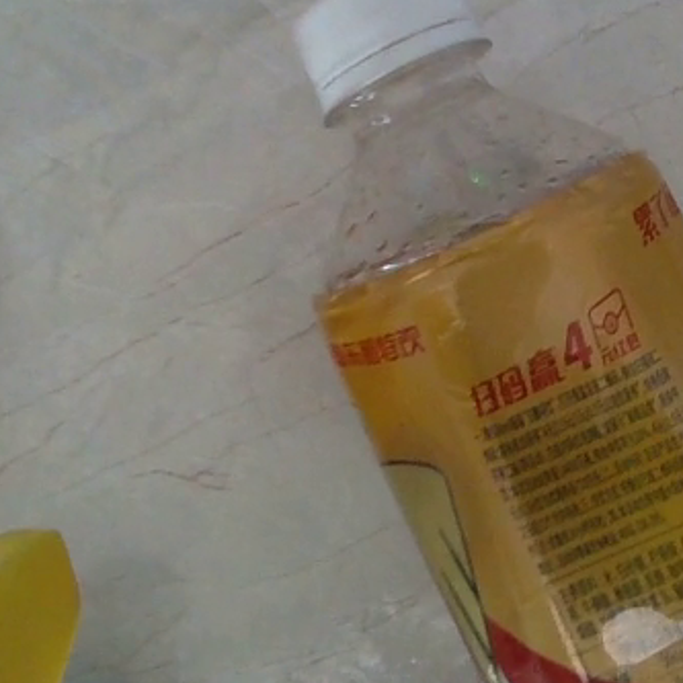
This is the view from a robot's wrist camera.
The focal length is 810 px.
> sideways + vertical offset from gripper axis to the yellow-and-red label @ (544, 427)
It needs 0.6 inches to the right and 0.0 inches up.
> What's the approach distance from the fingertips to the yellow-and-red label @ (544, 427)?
1.0 inches or so.
